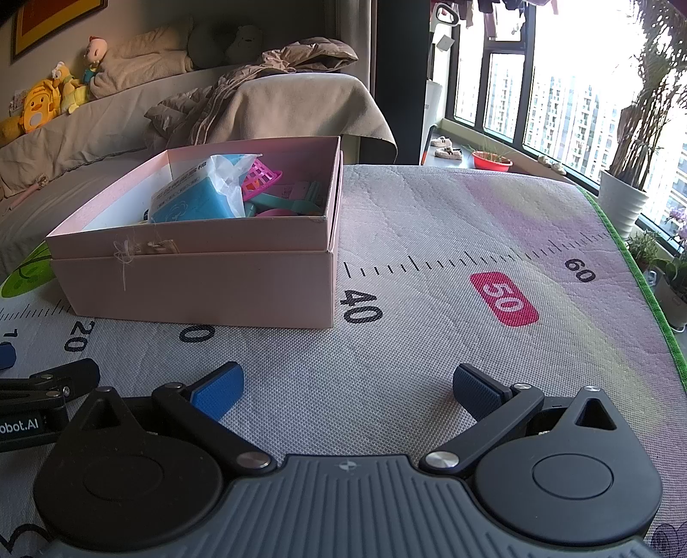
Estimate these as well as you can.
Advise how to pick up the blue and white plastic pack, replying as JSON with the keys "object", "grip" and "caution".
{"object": "blue and white plastic pack", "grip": "pinch it gently from above by its upper part", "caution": "avoid squeezing hard or catching the box walls"}

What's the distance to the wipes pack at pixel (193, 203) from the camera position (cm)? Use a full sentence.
The wipes pack at pixel (193, 203) has a depth from the camera of 17.1 cm.

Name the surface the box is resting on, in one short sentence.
It rests on a light quilted mat printed with ruler markings.

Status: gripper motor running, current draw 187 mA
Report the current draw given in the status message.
187 mA

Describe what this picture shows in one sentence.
A robot gripper is open over a quilted mat marked with a ruler, where an open pink box holds a blue and white plastic pack and some colourful items, with a sofa and a bright window behind.

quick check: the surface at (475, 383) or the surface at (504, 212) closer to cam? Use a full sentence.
Of the two, the surface at (475, 383) and the surface at (504, 212), the one nearest the camera is the surface at (475, 383).

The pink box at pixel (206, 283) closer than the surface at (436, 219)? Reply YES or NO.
YES.

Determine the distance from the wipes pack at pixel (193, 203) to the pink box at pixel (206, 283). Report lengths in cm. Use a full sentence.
The distance of the wipes pack at pixel (193, 203) from the pink box at pixel (206, 283) is about 5.2 cm.

